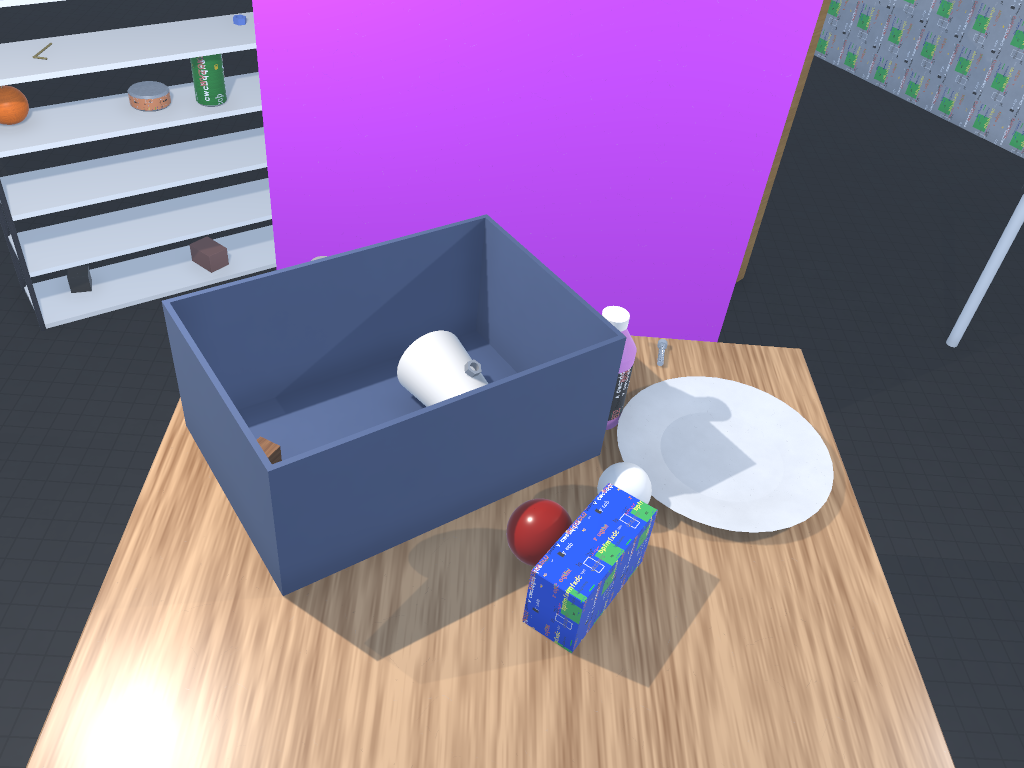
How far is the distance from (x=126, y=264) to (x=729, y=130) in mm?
1552

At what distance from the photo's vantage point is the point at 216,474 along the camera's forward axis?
941 millimetres

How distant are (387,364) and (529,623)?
1.296ft

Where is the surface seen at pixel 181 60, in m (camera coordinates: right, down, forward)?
(-1.159, -1.135, 3.197)

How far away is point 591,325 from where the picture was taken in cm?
95.3

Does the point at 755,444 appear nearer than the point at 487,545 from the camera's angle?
No

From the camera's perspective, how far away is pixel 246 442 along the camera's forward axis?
77.2 cm

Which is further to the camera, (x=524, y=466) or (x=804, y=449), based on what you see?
(x=804, y=449)

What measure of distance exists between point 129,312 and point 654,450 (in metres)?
1.545

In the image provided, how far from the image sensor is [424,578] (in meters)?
0.881

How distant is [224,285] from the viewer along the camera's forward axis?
0.920 meters

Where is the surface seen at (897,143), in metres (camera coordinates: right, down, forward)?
(1.370, -0.855, 3.240)

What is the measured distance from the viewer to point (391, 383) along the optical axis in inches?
42.62

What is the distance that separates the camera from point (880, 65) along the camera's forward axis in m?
3.587

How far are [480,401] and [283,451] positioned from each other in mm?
265

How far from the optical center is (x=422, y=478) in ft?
2.837
